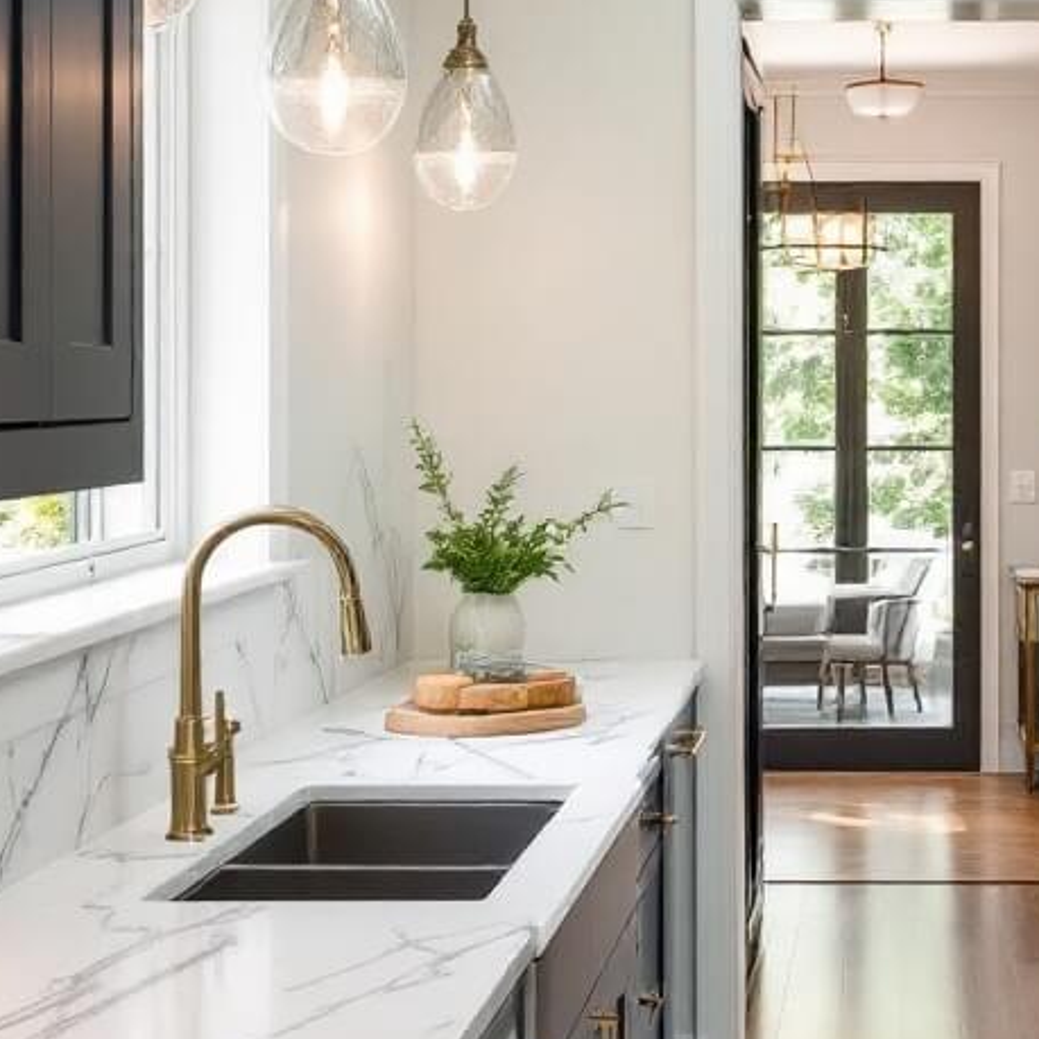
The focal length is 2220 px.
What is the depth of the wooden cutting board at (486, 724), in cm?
358.4
